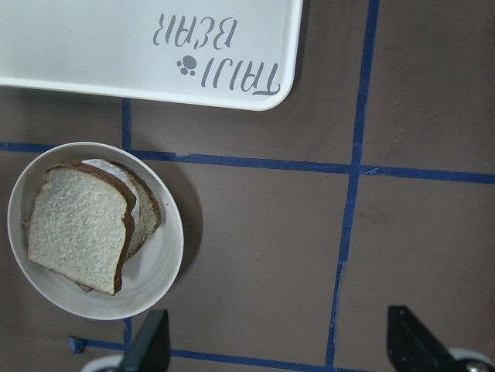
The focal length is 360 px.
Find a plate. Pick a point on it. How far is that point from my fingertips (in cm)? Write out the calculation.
Where the fingertips would meet: at (275, 315), depth ≈ 16.0 cm
Plate: at (150, 271), depth ≈ 41.5 cm
Ahead = object depth − fingertip depth = 41.5 − 16.0 = 25.5 cm
Right of the fingertips ≈ -12.5 cm
Down from the fingertips ≈ 4.1 cm
Total distance = √(ahead² + right² + down²) = √(25.5² + (-12.5)² + 4.1²) = 28.7 cm
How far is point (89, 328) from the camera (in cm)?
44.6
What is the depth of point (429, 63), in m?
0.347
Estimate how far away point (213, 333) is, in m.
0.429
